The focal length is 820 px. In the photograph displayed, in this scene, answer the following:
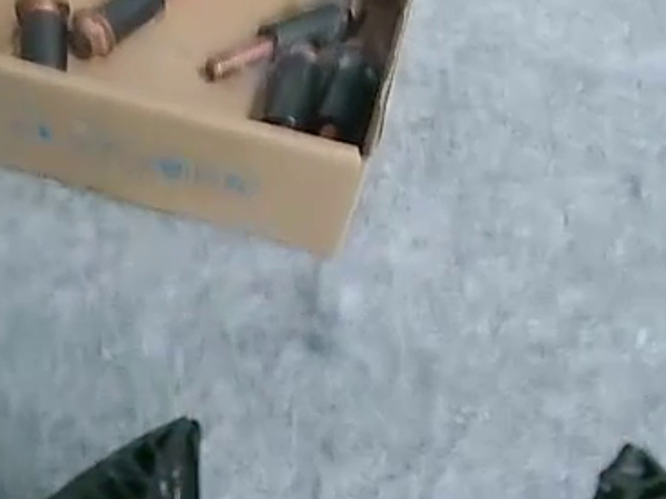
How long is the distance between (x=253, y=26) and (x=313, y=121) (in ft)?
0.23

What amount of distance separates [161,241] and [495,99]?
0.529ft

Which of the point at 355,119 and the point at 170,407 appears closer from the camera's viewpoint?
the point at 170,407

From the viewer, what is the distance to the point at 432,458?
25.5 cm

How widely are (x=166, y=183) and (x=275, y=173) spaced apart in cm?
4.1

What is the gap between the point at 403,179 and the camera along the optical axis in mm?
324

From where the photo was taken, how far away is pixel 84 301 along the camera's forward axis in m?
0.27

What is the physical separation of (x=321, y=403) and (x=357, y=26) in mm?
180

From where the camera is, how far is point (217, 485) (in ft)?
0.78

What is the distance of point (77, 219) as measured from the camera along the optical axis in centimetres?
28.5

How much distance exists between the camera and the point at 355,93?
32.0 cm

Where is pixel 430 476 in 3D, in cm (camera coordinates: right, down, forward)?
(3.0, 6.9, 25.1)

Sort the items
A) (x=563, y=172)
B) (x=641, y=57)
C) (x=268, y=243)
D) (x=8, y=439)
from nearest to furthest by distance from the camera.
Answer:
(x=8, y=439), (x=268, y=243), (x=563, y=172), (x=641, y=57)

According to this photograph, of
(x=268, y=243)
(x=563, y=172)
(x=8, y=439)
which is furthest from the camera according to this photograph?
(x=563, y=172)

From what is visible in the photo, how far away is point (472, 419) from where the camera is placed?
26.5 cm

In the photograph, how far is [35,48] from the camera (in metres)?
0.31

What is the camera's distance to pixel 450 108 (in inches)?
13.88

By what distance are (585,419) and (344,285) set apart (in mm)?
90

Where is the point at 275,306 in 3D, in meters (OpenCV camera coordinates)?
(-0.019, 0.019, 0.278)

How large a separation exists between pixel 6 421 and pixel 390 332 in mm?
127

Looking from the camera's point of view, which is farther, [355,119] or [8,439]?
[355,119]

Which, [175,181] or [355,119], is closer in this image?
[175,181]

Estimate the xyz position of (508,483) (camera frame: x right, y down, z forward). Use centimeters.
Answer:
(5.4, 7.2, 25.4)
